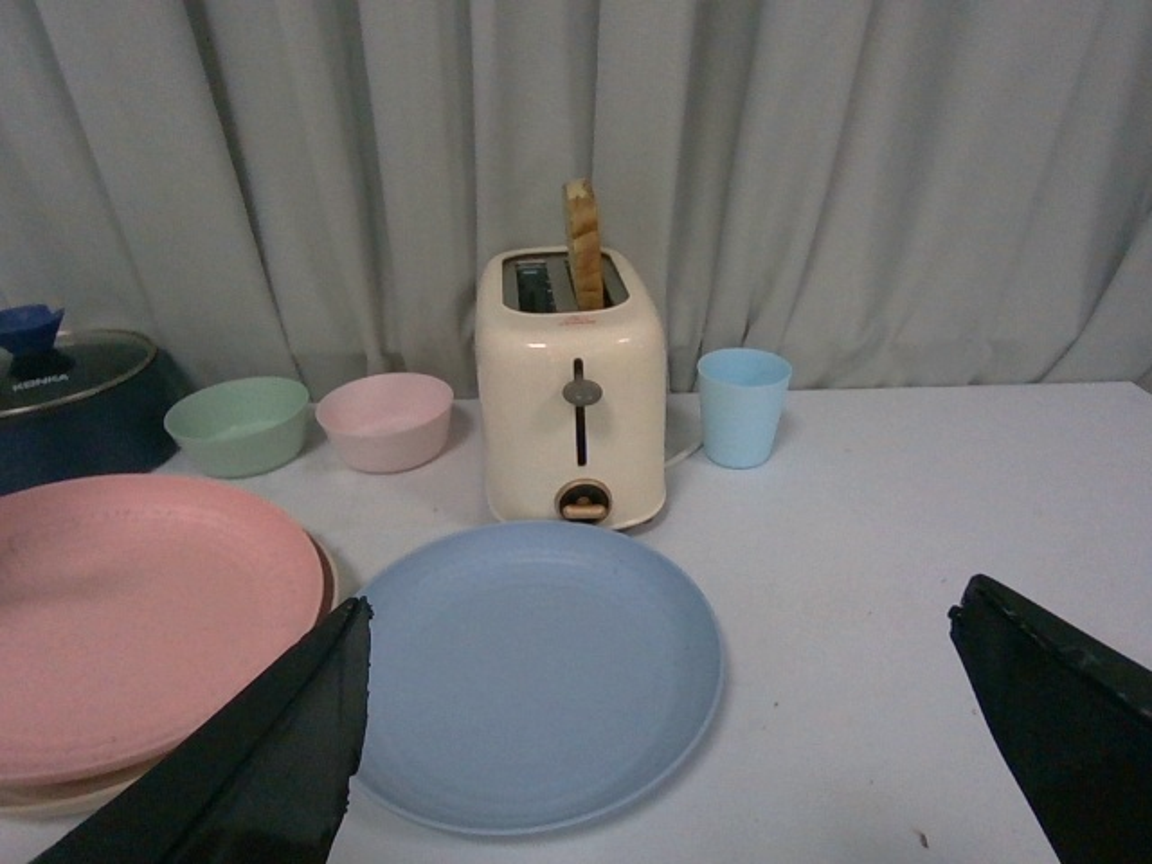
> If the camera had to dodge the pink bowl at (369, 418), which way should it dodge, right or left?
right
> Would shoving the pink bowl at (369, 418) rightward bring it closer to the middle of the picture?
yes
